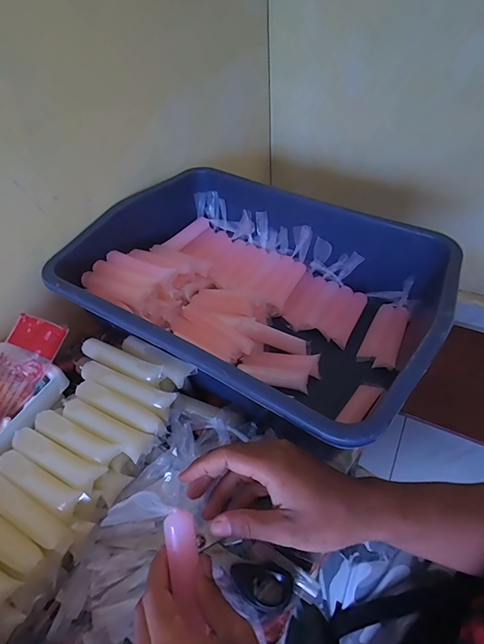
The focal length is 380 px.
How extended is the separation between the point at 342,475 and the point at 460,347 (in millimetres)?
871

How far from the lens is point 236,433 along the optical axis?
17.85 inches

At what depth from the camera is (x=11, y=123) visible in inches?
17.48

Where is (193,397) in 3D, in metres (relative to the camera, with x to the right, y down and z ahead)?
(-0.065, 0.101, 0.512)

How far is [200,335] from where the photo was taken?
548 millimetres

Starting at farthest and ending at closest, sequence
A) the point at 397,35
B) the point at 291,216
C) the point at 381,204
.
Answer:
the point at 381,204 → the point at 291,216 → the point at 397,35

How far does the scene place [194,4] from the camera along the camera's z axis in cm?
84.3

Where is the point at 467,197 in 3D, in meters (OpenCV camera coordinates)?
(0.496, -0.274, 0.831)

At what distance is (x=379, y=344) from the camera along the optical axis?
561mm

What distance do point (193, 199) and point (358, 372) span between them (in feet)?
1.395

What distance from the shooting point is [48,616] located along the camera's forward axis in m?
0.381

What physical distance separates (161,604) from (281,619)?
0.519 feet

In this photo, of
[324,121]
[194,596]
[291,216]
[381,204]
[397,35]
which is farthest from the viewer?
[381,204]

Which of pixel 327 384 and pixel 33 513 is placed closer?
pixel 33 513

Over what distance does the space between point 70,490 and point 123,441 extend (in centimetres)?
6.6

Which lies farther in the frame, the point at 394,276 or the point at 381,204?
the point at 381,204

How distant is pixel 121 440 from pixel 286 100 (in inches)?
33.55

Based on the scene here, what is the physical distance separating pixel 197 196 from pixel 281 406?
18.75 inches

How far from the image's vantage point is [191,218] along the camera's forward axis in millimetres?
723

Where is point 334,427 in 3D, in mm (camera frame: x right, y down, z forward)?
(83, 95, 343)

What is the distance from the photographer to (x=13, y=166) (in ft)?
1.497

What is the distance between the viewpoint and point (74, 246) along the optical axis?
1.787 feet

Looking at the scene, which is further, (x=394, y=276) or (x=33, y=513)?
(x=394, y=276)
